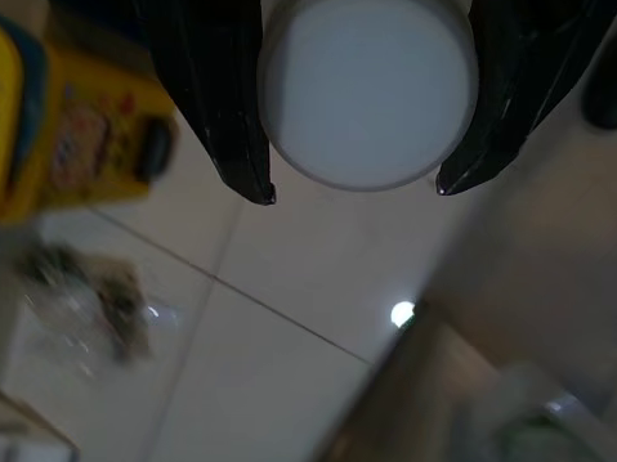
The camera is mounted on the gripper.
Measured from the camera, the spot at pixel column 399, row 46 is 7.4 centimeters away.
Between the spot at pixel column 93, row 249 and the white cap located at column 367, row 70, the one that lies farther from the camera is the spot at pixel column 93, row 249.
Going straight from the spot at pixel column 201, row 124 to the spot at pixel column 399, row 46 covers 3.2 centimeters.
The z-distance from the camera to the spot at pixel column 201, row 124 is 8.1 centimeters.
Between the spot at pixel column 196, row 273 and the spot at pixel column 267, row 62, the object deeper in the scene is the spot at pixel column 196, row 273.
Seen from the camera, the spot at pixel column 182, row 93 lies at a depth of 7.7 centimeters.
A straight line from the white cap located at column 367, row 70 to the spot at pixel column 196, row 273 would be 79.7 centimeters long.
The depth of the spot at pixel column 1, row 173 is 53.3 centimeters.
